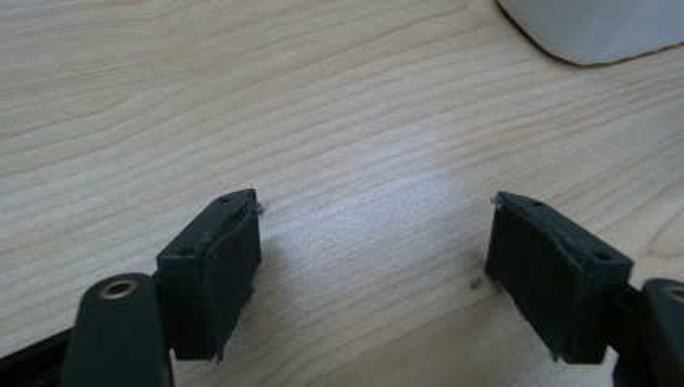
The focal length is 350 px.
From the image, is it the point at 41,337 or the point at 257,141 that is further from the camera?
the point at 257,141

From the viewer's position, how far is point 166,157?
0.124 meters

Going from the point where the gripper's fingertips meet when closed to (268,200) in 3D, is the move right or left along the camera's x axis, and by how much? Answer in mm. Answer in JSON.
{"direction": "left", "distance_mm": 34}

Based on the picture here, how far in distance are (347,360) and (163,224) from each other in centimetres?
7.0

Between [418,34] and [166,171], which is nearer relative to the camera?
[166,171]

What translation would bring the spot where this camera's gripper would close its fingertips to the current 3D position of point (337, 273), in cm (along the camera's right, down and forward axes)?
(-1.1, 1.7, -0.7)

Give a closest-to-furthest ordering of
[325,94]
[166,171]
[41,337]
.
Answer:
1. [41,337]
2. [166,171]
3. [325,94]

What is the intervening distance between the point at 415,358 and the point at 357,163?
0.065 metres

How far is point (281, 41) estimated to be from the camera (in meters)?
0.154

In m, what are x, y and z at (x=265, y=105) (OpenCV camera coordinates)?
(-0.030, -0.034, 0.136)

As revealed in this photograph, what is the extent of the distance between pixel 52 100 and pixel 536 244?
17.1 centimetres

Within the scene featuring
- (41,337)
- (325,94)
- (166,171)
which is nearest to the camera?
(41,337)

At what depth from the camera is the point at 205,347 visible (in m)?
0.064

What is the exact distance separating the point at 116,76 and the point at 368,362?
0.471ft

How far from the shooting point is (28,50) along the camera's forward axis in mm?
147

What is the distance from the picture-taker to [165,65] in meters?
0.145

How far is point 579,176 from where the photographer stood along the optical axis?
0.126m

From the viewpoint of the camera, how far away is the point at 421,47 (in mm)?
157

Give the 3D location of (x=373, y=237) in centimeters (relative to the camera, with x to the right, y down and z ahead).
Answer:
(1.0, 1.4, 11.3)

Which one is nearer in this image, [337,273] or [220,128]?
[337,273]

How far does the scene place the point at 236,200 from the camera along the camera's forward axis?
8.3 cm

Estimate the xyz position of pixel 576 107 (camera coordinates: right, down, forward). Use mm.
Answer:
(96, -35, 142)

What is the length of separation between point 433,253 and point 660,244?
7.7 centimetres

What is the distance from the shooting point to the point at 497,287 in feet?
0.352

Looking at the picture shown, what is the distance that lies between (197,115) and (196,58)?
3.1cm

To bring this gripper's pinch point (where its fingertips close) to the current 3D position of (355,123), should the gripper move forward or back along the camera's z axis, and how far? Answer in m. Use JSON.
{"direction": "forward", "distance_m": 0.021}

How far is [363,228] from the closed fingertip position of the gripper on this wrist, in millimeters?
5
